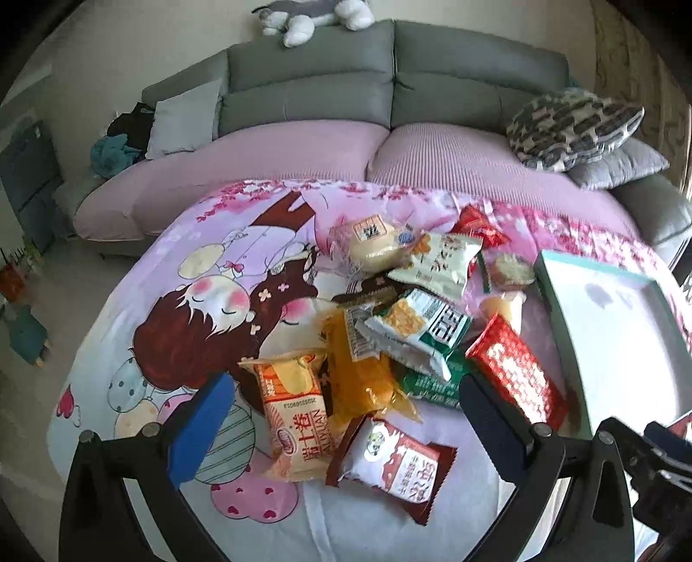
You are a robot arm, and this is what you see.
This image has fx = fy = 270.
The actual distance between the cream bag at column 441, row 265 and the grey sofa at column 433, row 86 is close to 93 cm.
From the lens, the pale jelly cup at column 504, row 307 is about 20 cm away.
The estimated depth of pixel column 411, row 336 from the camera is 16 cm.
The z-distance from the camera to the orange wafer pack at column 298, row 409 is 16 cm.
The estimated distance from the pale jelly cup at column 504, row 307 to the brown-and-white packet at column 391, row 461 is 16 cm.
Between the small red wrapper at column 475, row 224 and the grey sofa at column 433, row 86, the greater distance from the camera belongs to the grey sofa.
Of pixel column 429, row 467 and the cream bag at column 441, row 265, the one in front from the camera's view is pixel column 429, row 467.
